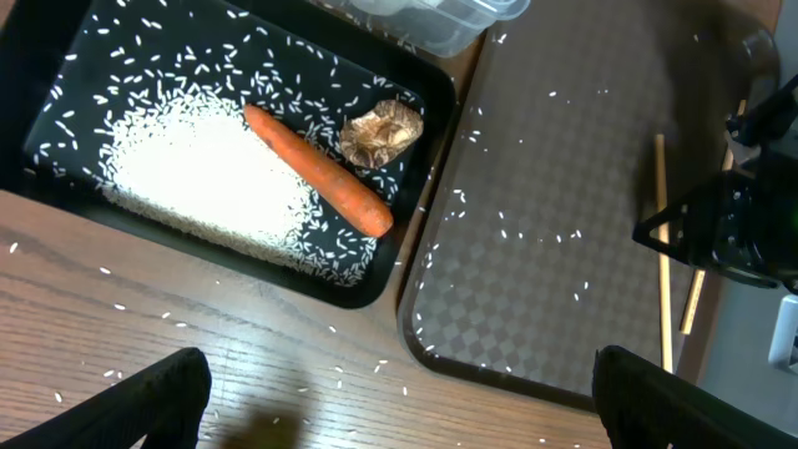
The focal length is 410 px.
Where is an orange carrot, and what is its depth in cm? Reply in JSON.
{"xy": [355, 201], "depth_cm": 29.3}
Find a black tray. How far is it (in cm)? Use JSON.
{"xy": [45, 24], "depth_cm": 25.8}
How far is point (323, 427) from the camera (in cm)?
31.7
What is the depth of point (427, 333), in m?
0.332
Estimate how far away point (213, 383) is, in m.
0.299
